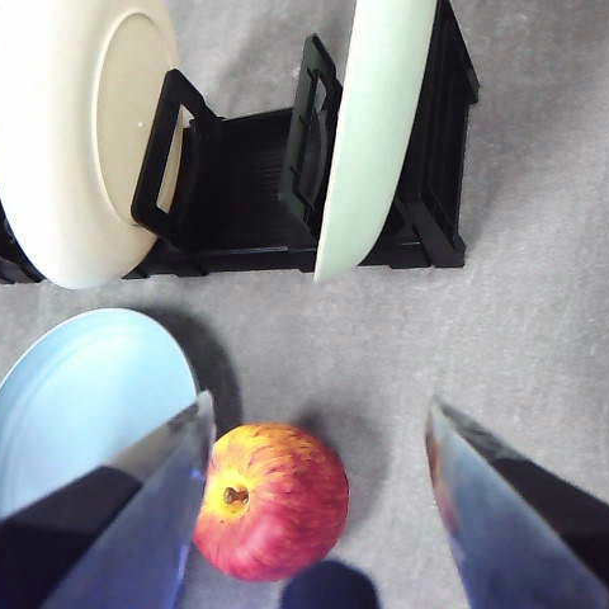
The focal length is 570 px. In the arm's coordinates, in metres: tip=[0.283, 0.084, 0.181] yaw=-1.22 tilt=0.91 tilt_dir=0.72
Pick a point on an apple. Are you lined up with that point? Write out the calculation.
Apple: pixel (274, 501)
Spot straight below the gripper: (467, 501)
Error right in the image ≈ -0.070 m
Error up in the image ≈ -0.005 m
Image right, in the arm's axes = (cos(yaw), sin(yaw)) = (cos(-1.22), sin(-1.22)) = (0.344, -0.939)
Image up, in the arm's axes = (-sin(yaw), cos(yaw)) = (0.939, 0.344)
Move = error right · image right + error up · image up = -0.070 · (0.344, -0.939) + (-0.005) · (0.939, 0.344) = (-0.029, 0.064) m
Target = tip + move = (0.283, 0.084) + (-0.029, 0.064) = (0.254, 0.148) m
Length of the move = √((-0.029)² + 0.064²) = 0.070 m
Lined up (within 0.02 m)? 0.070 ≥ 0.02, so no
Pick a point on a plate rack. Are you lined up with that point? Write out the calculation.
Plate rack: pixel (236, 192)
Spot straight below the gripper: (467, 501)
Error right in the image ≈ -0.133 m
Error up in the image ≈ 0.206 m
Image right, in the arm's axes = (cos(yaw), sin(yaw)) = (cos(-1.22), sin(-1.22)) = (0.344, -0.939)
Image up, in the arm's axes = (-sin(yaw), cos(yaw)) = (0.939, 0.344)
Move = error right · image right + error up · image up = -0.133 · (0.344, -0.939) + 0.206 · (0.939, 0.344) = (0.148, 0.196) m
Target = tip + move = (0.283, 0.084) + (0.148, 0.196) = (0.431, 0.280) m
Length of the move = √(0.148² + 0.196²) = 0.246 m
Lined up (within 0.02 m)? 0.246 ≥ 0.02, so no
